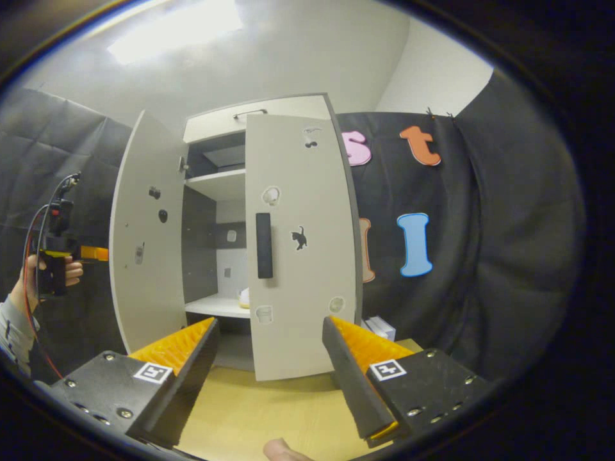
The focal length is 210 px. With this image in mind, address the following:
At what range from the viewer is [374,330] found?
53.4 cm

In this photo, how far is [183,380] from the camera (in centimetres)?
5.6

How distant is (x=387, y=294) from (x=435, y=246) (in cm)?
34.9

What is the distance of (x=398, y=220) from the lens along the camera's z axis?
2.948ft

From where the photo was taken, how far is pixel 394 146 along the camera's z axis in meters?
0.956

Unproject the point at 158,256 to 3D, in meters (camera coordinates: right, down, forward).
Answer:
(-0.374, 0.075, 0.417)

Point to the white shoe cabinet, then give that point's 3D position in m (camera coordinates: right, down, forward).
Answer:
(216,125), at (-0.301, -0.432, 0.588)

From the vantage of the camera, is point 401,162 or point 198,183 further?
point 401,162

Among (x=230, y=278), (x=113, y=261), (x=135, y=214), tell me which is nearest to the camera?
(x=113, y=261)

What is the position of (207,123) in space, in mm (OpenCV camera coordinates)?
(-343, -454, 590)

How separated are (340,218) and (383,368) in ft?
1.462

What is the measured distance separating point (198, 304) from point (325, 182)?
0.565 metres

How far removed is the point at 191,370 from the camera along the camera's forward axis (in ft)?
0.225

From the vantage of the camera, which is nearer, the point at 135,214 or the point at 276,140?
the point at 135,214

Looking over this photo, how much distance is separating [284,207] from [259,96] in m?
2.041

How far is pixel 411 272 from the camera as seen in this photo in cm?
86.1

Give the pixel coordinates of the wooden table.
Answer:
(250, 410)

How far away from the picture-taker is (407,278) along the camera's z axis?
86.1 centimetres

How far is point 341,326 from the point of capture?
0.130 m

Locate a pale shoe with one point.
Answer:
(244,297)
